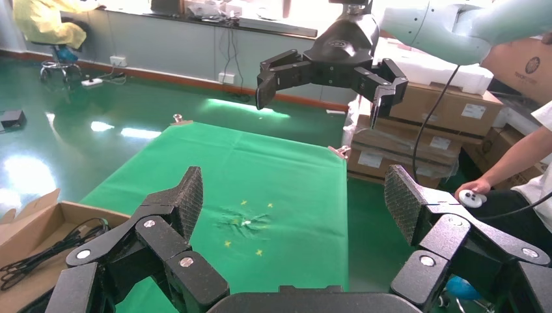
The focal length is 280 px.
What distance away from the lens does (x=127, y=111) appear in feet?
9.907

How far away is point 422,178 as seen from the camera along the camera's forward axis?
218.1 centimetres

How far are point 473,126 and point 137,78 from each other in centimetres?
395.0

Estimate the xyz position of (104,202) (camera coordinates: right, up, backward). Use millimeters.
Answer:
(-415, -102, -678)

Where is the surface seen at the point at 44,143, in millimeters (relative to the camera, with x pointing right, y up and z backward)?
(-1980, 138, -2392)

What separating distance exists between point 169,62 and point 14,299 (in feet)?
12.147

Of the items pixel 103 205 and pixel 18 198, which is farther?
pixel 18 198

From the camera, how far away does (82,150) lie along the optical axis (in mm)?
2350

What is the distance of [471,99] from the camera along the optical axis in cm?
177.9

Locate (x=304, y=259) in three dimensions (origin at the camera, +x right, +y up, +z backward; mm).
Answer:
(57, -208, -589)

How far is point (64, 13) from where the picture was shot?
3.647 metres

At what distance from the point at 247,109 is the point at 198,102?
610 mm

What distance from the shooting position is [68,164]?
2181mm

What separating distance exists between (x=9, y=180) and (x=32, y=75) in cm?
251.6

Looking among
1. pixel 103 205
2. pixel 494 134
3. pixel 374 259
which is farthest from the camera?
pixel 494 134

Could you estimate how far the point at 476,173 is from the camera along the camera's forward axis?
7.833 feet

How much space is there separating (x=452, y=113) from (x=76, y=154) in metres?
2.846

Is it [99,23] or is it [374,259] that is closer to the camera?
[374,259]

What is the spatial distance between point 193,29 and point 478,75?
299.6 centimetres

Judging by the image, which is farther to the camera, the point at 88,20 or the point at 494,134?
the point at 88,20

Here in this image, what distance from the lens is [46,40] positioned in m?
3.166

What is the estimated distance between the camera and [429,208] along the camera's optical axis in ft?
0.379

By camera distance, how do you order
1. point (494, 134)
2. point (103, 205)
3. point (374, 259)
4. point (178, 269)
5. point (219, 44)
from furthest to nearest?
point (219, 44) > point (494, 134) > point (374, 259) > point (103, 205) > point (178, 269)
